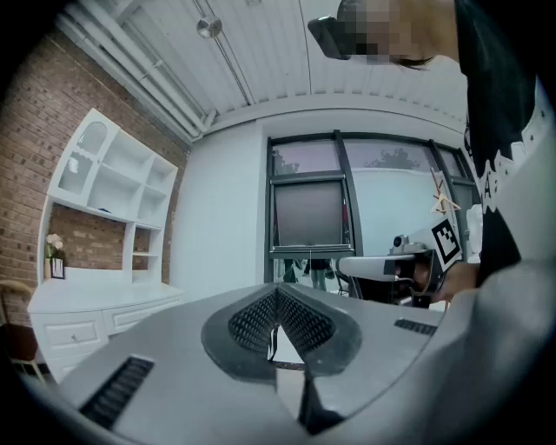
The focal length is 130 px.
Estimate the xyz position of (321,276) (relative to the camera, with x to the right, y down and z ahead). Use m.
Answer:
(0.506, 0.615, 1.316)

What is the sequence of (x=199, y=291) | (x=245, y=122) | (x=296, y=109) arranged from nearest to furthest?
(x=199, y=291) < (x=296, y=109) < (x=245, y=122)

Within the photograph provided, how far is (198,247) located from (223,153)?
1154 millimetres

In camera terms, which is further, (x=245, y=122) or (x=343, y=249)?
(x=245, y=122)

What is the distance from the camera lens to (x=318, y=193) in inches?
57.44

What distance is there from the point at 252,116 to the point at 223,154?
62.2 centimetres

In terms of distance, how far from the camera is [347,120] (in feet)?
4.18

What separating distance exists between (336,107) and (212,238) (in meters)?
2.04

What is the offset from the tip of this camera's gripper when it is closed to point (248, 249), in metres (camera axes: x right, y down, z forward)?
(-0.240, 0.195, 1.003)

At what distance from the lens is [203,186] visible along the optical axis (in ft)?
4.65

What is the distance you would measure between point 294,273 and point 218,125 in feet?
7.10

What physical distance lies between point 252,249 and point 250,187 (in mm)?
591

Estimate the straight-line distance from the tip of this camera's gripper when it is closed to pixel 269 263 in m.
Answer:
1.29

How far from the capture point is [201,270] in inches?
46.74

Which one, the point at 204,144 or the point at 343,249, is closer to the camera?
the point at 343,249

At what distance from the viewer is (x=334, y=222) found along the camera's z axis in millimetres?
1388

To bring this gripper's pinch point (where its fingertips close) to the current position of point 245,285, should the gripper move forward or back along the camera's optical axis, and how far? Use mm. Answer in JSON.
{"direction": "forward", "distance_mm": 938}

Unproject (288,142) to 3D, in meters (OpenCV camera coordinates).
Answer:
(0.198, -1.087, 1.644)

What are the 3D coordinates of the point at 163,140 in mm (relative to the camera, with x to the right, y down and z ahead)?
(-1388, -1008, 1187)

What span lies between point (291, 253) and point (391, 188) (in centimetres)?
140.2

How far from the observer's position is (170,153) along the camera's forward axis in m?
1.33

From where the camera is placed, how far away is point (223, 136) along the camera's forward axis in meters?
1.56

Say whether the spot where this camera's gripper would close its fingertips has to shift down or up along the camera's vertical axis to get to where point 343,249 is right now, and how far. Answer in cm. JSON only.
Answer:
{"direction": "down", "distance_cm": 22.4}

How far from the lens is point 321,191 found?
1451 mm

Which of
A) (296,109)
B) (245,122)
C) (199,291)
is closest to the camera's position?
(199,291)

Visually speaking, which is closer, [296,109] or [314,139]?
[296,109]

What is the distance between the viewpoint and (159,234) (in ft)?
3.29
